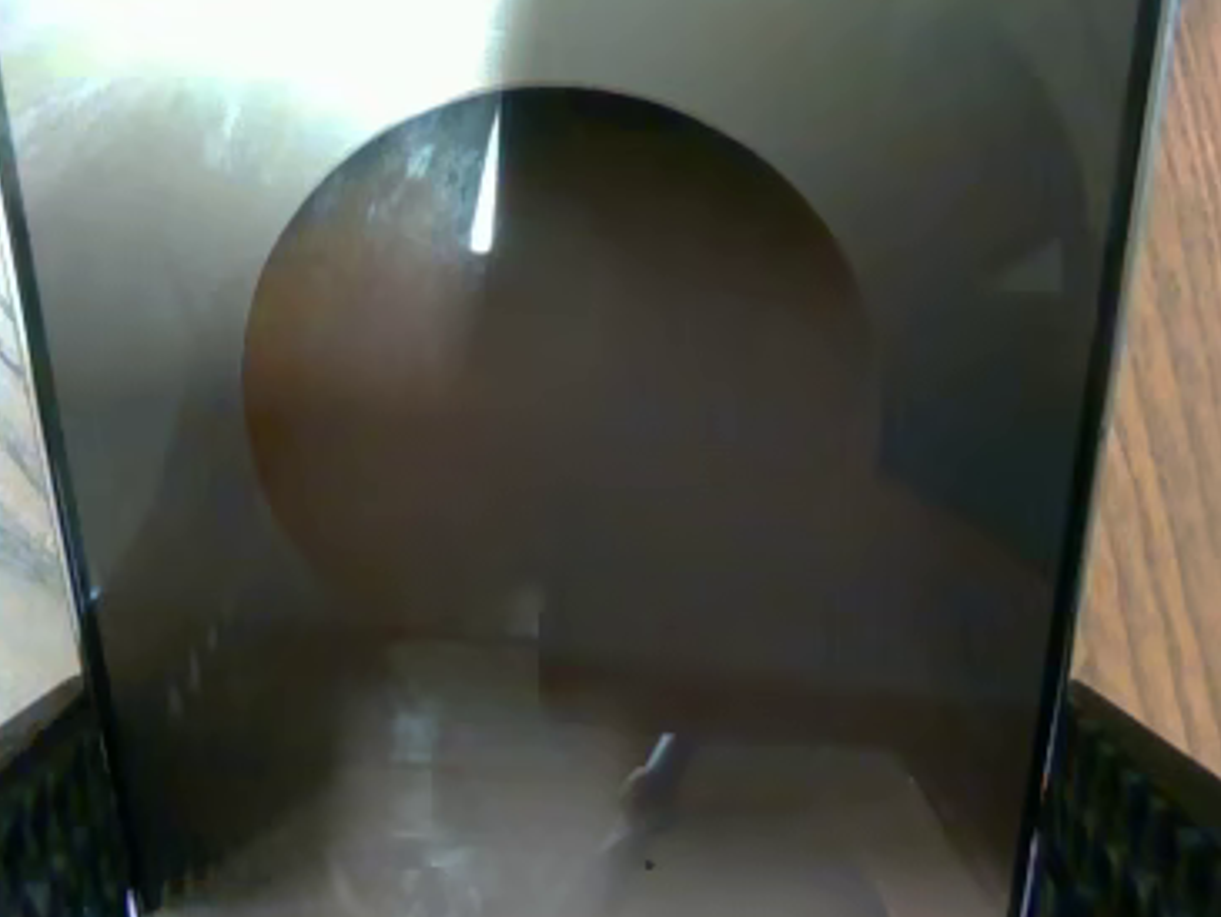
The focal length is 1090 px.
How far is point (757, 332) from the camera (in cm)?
7.6
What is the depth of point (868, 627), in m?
0.08
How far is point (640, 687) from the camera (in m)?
0.09
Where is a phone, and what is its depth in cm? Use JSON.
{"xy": [573, 85], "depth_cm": 7.0}
